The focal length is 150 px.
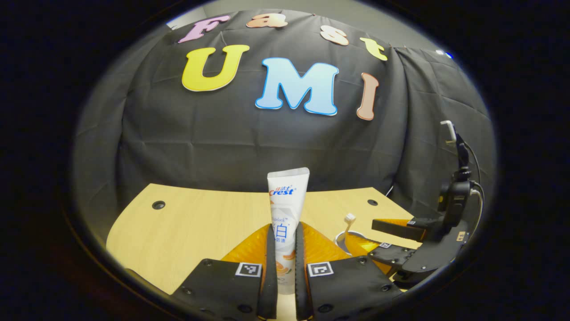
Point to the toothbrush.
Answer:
(349,218)

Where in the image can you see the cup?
(340, 238)

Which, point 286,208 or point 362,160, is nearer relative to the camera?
point 286,208

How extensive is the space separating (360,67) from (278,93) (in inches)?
22.62

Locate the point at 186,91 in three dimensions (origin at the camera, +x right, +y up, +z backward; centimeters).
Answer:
(-50.2, 42.2, -50.8)

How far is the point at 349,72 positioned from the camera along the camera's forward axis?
60.0cm

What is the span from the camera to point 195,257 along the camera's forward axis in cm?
22.6

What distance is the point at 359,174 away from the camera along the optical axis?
0.841 m

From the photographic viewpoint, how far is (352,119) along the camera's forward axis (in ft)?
2.307

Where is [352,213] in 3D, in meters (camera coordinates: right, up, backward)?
(0.278, -0.228, -0.498)

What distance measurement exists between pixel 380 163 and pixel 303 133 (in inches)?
24.37

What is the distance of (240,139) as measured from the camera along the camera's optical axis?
0.653 meters

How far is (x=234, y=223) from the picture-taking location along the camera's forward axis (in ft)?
1.324

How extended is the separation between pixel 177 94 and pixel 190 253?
783 millimetres

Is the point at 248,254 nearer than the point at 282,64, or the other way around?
the point at 248,254

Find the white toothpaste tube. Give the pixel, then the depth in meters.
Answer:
[287, 196], 0.117 meters

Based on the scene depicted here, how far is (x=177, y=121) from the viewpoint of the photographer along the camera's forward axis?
545 mm

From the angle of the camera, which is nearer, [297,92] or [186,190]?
[186,190]

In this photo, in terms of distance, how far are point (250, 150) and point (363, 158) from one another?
26.89 inches

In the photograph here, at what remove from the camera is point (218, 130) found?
2.027 ft
